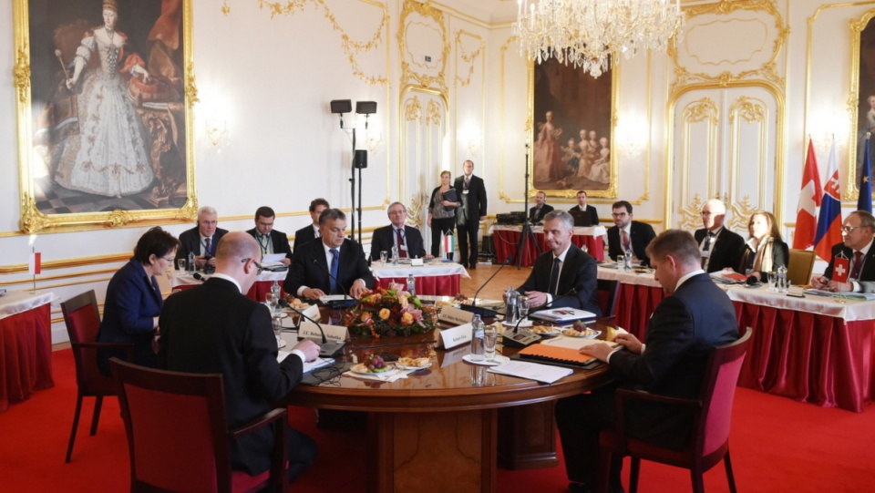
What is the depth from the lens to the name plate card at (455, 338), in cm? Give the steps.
Edges: (439, 341), (472, 332)
Actual span across the view ≈ 16.1 cm
Apparent span = √((472 - 439)² + (341 - 332)²) = 34 px
Focal length ≈ 730 px
Depth = focal length × actual span / apparent span = 730 × 16.1 / 34 = 345.7 cm
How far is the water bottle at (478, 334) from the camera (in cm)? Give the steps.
Edges: (477, 314), (477, 359)
Actual span across the view ≈ 19.7 cm
Apparent span = 359 - 314 = 45 px
Depth = focal length × actual span / apparent span = 730 × 19.7 / 45 = 319.6 cm
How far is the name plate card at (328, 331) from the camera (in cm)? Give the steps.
Edges: (298, 329), (348, 335)
Actual span across the view ≈ 24.3 cm
Apparent span = √((348 - 298)² + (335 - 329)²) = 50 px
Depth = focal length × actual span / apparent span = 730 × 24.3 / 50 = 354.8 cm
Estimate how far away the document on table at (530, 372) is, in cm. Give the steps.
Edges: (493, 366), (565, 377)
Actual span across the view ≈ 30.4 cm
Apparent span = √((565 - 493)² + (377 - 366)²) = 73 px
Depth = focal length × actual span / apparent span = 730 × 30.4 / 73 = 304.0 cm
